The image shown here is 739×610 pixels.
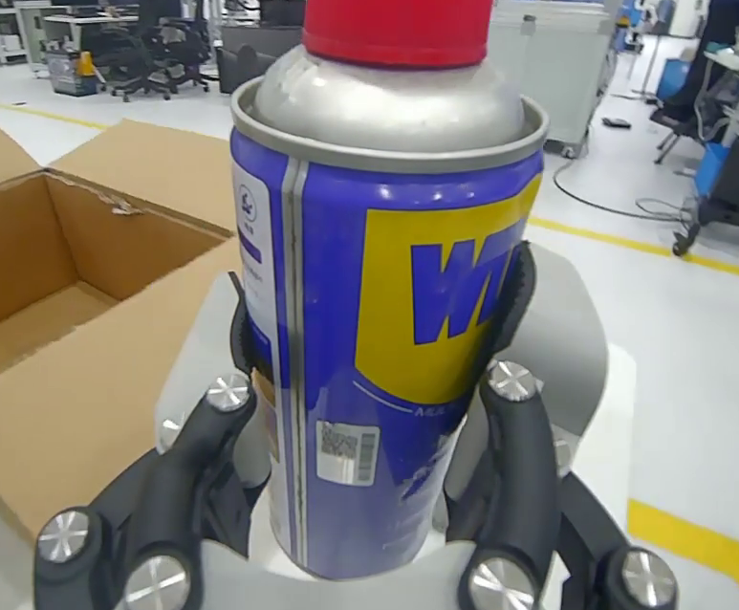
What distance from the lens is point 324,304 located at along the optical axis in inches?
3.19

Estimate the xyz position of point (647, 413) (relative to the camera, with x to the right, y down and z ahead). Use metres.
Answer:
(0.790, 0.315, 1.319)

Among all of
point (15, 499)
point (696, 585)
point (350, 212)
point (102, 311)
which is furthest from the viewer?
point (696, 585)

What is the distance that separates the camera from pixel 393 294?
7.9 centimetres

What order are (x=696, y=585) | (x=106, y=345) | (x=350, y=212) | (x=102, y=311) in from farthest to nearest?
(x=696, y=585)
(x=102, y=311)
(x=106, y=345)
(x=350, y=212)

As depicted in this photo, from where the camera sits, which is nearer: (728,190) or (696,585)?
(696,585)

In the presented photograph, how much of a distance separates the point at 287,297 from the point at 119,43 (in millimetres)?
4997

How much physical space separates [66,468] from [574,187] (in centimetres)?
290.9

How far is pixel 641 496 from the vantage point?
110.8cm

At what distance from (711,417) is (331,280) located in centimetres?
161.7

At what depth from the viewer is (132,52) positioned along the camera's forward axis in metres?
3.865

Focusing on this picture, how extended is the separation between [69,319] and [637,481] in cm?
126.0

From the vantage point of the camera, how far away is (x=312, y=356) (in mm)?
89

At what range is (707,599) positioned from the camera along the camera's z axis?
0.920m

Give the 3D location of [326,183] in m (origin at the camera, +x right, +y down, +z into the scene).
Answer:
(-0.007, -0.018, 0.069)

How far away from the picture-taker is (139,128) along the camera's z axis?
52.9 centimetres

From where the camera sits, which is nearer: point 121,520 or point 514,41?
point 121,520

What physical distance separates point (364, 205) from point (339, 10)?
0.031 m

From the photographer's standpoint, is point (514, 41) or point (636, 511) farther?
point (514, 41)

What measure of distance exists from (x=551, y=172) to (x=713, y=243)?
3.308 ft

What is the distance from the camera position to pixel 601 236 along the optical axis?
2209mm

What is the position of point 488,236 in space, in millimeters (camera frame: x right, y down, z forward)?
(20, -11, 78)

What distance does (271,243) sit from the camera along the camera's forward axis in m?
0.079
